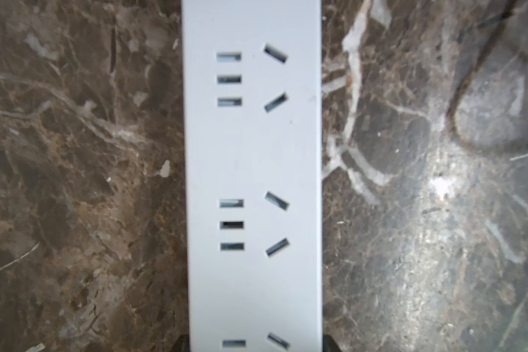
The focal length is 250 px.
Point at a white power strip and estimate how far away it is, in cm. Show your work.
Pixel: (252, 23)
Opposite edges: (187, 204), (321, 203)
Size in pixels = √((321 − 187)² + (204 − 203)²) = 134 px
Physical size ≈ 4.2 cm
Distance from the camera = focal length × physical size / size in pixels = 250 × 4.2 / 134 = 7.8 cm
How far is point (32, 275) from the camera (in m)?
0.112
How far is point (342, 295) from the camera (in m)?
0.111
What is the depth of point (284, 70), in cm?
7.8
